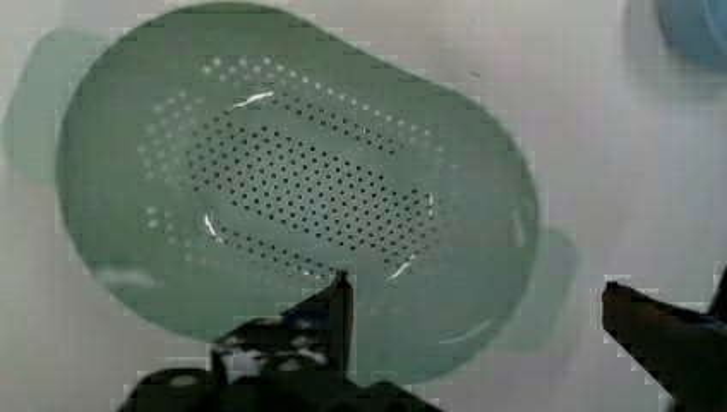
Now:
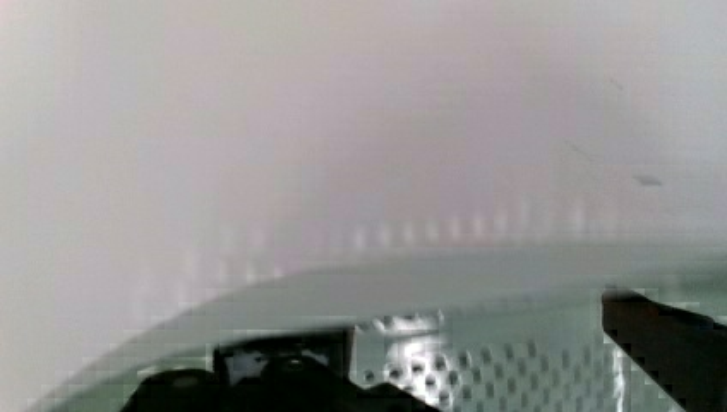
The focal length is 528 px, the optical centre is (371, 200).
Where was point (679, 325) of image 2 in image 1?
on the gripper
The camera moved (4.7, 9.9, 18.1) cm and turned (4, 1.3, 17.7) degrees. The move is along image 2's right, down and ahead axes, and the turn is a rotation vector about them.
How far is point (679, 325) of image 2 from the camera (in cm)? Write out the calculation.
Same point in image 1: it moves with the camera, so can't triangulate
Depth by eye ≈ 13.0 cm
